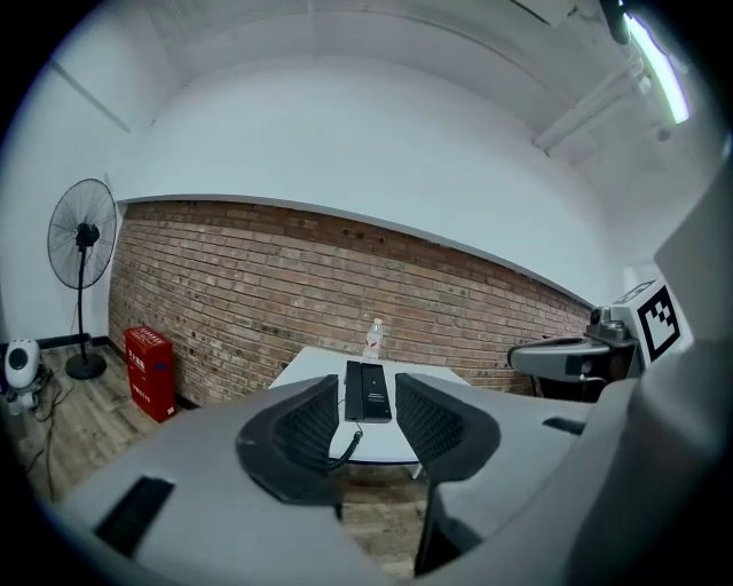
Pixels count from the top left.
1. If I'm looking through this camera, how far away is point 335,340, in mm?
~870 mm.
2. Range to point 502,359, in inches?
~38.0 in.
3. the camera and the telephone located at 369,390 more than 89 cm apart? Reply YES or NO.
NO.
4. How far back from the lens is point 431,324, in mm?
~922 mm.
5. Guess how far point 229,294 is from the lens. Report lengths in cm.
~82.4 cm.
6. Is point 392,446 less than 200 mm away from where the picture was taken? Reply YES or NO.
NO.
